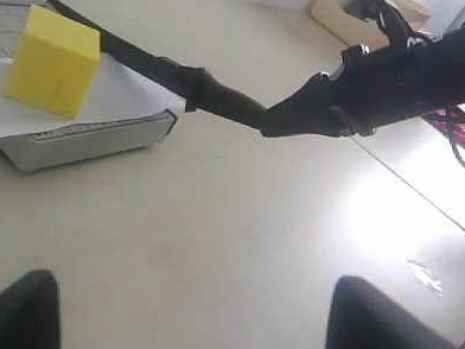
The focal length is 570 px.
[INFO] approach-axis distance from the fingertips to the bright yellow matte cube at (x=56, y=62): 14.1 in
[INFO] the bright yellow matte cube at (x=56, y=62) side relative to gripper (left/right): left
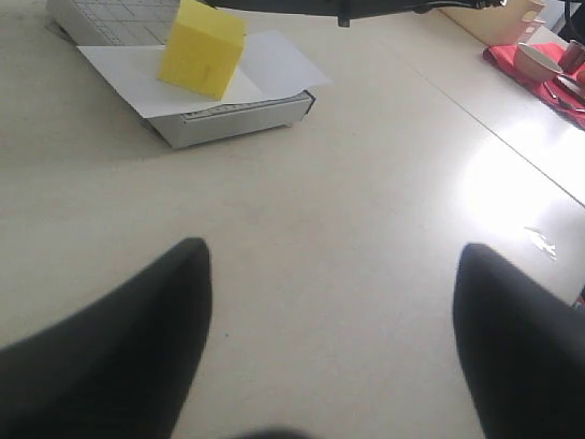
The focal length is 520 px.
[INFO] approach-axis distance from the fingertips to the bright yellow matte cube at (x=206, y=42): 14.0 in
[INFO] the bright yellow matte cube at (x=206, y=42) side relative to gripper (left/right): left
